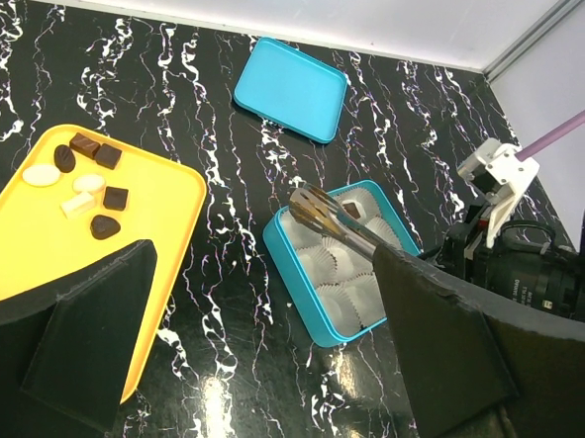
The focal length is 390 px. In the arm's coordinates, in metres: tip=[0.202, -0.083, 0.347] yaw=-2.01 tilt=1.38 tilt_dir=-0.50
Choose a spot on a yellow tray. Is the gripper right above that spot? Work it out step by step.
Yellow tray: pixel (25, 244)
Where the gripper would land: (171, 360)
Gap right in the picture: about -0.178 m
Gap up in the picture: about 0.112 m
Picture right, in the arm's axes = (cos(yaw), sin(yaw)) = (cos(-2.01), sin(-2.01)) = (-0.425, -0.905)
Picture up, in the arm's axes = (-sin(yaw), cos(yaw)) = (0.905, -0.425)
Move = gap right * picture right + gap up * picture up = -0.178 * (-0.425, -0.905) + 0.112 * (0.905, -0.425) = (0.177, 0.113) m
New position = tip + move = (0.202, -0.083) + (0.177, 0.113) = (0.379, 0.030) m
Length of the move = sqrt(0.177^2 + 0.113^2) = 0.210 m
Lined up (within 0.02 m)? 0.210 >= 0.02, so no
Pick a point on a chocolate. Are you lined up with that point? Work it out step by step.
Chocolate: pixel (82, 143)
Where the gripper would land: (171, 360)
Gap right in the picture: about -0.147 m
Gap up in the picture: about 0.251 m
Picture right, in the arm's axes = (cos(yaw), sin(yaw)) = (cos(-2.01), sin(-2.01)) = (-0.425, -0.905)
Picture up, in the arm's axes = (-sin(yaw), cos(yaw)) = (0.905, -0.425)
Move = gap right * picture right + gap up * picture up = -0.147 * (-0.425, -0.905) + 0.251 * (0.905, -0.425) = (0.290, 0.026) m
New position = tip + move = (0.202, -0.083) + (0.290, 0.026) = (0.492, -0.057) m
Length of the move = sqrt(0.290^2 + 0.026^2) = 0.291 m
Lined up (within 0.02 m)? 0.291 >= 0.02, so no
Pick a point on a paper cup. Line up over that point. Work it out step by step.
Paper cup: pixel (340, 308)
Where the gripper would land: (171, 360)
Gap right in the picture: about 0.207 m
Gap up in the picture: about 0.071 m
Picture right, in the arm's axes = (cos(yaw), sin(yaw)) = (cos(-2.01), sin(-2.01)) = (-0.425, -0.905)
Picture up, in the arm's axes = (-sin(yaw), cos(yaw)) = (0.905, -0.425)
Move = gap right * picture right + gap up * picture up = 0.207 * (-0.425, -0.905) + 0.071 * (0.905, -0.425) = (-0.024, -0.218) m
New position = tip + move = (0.202, -0.083) + (-0.024, -0.218) = (0.178, -0.301) m
Length of the move = sqrt((-0.024)^2 + (-0.218)^2) = 0.219 m
Lined up before moving (within 0.02 m)? 0.219 >= 0.02, so no
